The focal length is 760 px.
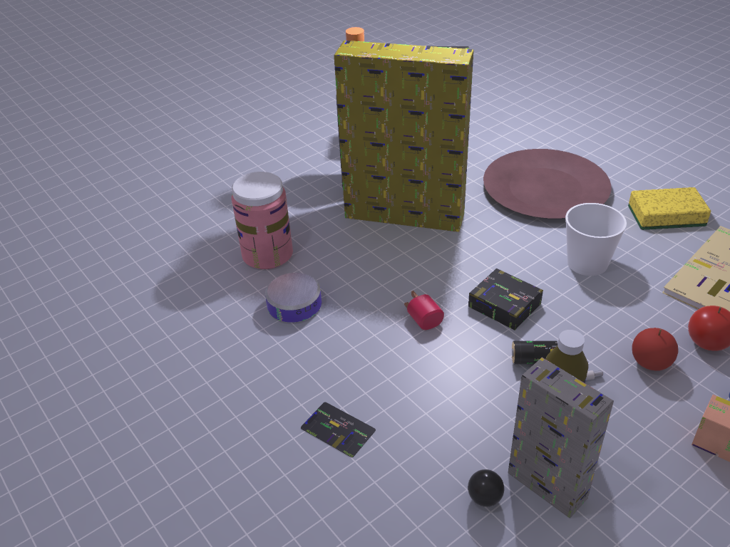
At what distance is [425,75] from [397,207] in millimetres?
254

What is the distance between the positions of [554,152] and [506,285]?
430 millimetres

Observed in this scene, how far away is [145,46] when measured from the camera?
1.97m

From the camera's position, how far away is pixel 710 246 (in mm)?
1237

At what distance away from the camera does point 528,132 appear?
1559 mm

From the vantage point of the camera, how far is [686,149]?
148.6 centimetres

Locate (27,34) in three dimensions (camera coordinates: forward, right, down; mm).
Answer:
(2057, -915, -649)

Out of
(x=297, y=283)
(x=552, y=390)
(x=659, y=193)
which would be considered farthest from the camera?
(x=659, y=193)

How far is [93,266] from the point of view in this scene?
50.32 inches

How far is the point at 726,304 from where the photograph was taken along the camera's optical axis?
1.13 m

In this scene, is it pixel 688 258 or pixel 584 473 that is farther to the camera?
pixel 688 258

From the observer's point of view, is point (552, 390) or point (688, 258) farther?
point (688, 258)

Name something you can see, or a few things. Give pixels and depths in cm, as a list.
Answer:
- box (557, 435): 82.5 cm
- charger (425, 311): 111.3 cm

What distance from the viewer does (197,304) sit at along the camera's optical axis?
1196 mm

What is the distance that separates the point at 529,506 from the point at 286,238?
0.57 meters

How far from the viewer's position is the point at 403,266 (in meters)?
1.25

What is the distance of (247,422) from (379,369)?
0.20 m

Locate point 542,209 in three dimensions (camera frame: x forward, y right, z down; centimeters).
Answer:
(133.8, 31.3, -11.3)
